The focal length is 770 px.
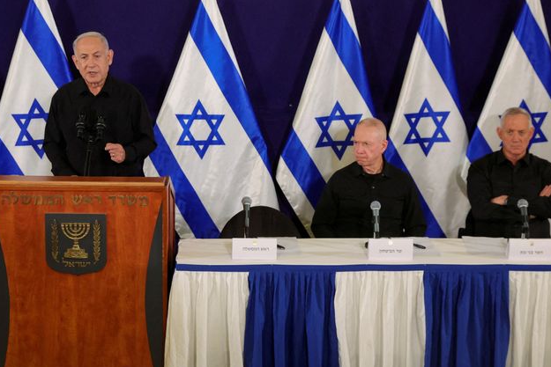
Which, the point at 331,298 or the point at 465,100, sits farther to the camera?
the point at 465,100

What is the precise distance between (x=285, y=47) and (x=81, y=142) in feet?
5.21

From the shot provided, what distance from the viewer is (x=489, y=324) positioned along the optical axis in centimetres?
343

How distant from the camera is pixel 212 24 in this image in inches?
191

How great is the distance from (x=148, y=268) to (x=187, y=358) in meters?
0.43

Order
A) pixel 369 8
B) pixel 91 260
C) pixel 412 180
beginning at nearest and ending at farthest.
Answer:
pixel 91 260
pixel 412 180
pixel 369 8

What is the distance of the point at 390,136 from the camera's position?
5.02 metres

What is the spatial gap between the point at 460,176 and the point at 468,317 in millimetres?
1823

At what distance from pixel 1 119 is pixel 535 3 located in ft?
11.4

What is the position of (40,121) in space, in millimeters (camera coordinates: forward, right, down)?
(4795, -1474, -392)

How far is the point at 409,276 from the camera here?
334cm

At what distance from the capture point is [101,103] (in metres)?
4.36

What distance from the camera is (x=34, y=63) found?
15.6 feet

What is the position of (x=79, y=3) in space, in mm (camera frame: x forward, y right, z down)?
(4987, -1272, -1175)

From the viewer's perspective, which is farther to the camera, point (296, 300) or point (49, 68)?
point (49, 68)

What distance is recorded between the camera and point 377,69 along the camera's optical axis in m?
5.25

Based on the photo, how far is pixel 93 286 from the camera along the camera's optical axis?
3314 millimetres

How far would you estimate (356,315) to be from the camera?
11.1 ft

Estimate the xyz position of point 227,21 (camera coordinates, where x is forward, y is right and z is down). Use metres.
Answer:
(5.10, -0.32, -1.08)

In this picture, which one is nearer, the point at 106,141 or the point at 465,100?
the point at 106,141

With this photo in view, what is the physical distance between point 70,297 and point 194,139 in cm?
181

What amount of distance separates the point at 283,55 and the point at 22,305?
8.46 ft

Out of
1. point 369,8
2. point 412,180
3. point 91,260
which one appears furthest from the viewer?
point 369,8
